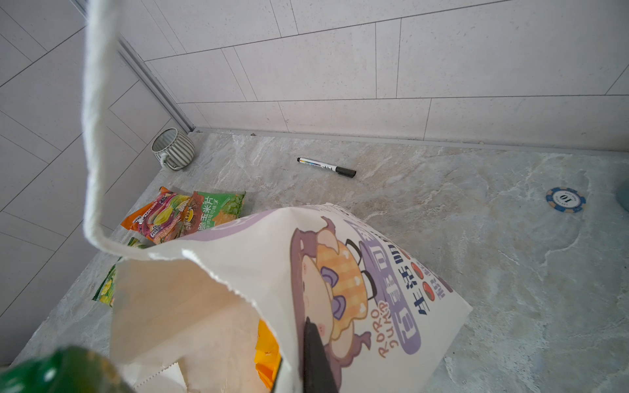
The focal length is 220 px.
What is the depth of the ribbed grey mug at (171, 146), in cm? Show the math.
True size ≈ 11.8 cm
Edges: (162, 132), (185, 166)
Size in pixels = √((185 - 162)² + (166 - 132)²) = 41 px
Distance = focal length · true size / size in pixels = 220 · 11.8 / 41 = 63.3 cm
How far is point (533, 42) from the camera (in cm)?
29.2
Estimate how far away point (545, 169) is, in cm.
34.7
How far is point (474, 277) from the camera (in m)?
0.305
